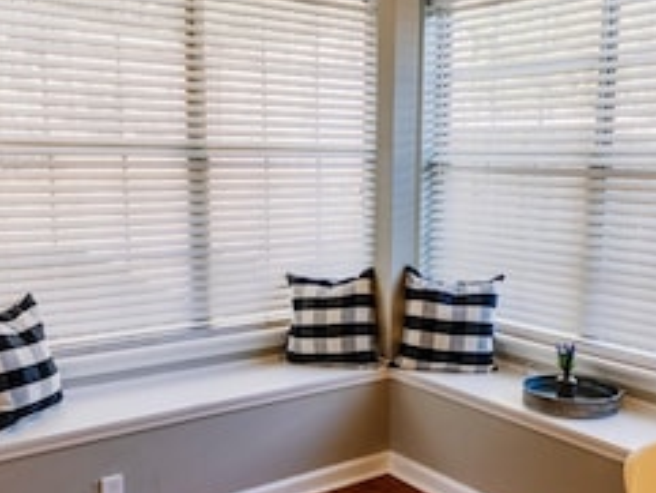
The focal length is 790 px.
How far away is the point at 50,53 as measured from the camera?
290cm

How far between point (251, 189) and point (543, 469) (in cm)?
163

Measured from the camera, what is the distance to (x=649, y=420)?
2.67 metres

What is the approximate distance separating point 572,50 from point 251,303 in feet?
5.50

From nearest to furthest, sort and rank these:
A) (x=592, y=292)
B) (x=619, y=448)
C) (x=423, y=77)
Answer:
1. (x=619, y=448)
2. (x=592, y=292)
3. (x=423, y=77)

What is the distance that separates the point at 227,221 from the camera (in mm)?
3336

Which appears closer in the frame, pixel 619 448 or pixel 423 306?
pixel 619 448

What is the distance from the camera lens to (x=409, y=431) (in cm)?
333

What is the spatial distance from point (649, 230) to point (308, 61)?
1.59 meters

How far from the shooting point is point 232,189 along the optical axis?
333cm

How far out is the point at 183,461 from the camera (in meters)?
2.89

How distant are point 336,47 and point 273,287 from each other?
3.59ft

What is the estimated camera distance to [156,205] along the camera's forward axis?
317cm

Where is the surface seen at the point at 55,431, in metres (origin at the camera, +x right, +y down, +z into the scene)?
(-0.88, 0.61, 2.61)

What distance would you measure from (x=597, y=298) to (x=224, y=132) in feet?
5.36

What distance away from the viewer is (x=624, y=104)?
9.44ft

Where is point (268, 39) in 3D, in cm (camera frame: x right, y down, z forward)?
(-24, -86, 336)

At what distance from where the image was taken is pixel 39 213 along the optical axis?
291cm

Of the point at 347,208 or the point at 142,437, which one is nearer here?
the point at 142,437

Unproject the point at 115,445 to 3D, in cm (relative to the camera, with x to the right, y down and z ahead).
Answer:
(-72, 68, 273)

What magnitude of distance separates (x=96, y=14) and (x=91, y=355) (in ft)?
4.12

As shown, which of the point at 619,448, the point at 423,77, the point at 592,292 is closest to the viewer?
the point at 619,448

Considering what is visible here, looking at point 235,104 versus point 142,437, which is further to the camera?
point 235,104
